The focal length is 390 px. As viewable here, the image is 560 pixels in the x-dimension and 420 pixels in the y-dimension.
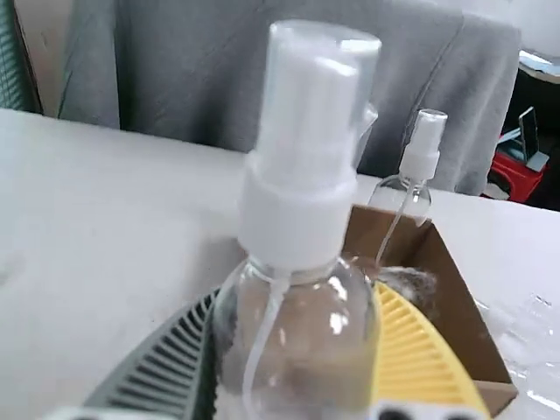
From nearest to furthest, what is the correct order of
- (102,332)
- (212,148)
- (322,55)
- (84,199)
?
1. (322,55)
2. (102,332)
3. (84,199)
4. (212,148)

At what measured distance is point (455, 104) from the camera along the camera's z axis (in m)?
0.460

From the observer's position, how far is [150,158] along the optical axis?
38.2 cm

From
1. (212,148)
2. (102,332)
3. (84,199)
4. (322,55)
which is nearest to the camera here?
(322,55)

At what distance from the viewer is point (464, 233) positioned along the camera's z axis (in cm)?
39.4

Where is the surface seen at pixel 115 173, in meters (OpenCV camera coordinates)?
(-0.147, -0.034, 0.354)

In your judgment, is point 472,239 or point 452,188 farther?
point 452,188

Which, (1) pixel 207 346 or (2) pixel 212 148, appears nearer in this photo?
(1) pixel 207 346

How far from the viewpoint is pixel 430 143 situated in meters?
0.254

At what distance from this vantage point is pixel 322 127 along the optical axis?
0.232 feet

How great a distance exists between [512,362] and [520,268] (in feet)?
0.389

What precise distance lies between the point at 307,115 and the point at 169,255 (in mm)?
243

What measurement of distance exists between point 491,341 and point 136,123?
1.388ft

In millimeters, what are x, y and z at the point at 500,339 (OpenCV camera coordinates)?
(164, 96, 297)

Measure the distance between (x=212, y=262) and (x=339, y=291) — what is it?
0.695ft

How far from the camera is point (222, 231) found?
0.323 m

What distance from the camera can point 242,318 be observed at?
0.092 meters

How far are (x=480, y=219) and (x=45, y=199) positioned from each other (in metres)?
0.412

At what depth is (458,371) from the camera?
0.260ft

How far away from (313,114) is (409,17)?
1.296 ft

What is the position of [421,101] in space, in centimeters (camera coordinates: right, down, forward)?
(16.7, -13.0, 46.9)

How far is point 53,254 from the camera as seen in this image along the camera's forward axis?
27.1 cm

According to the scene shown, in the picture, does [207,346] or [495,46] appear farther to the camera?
[495,46]
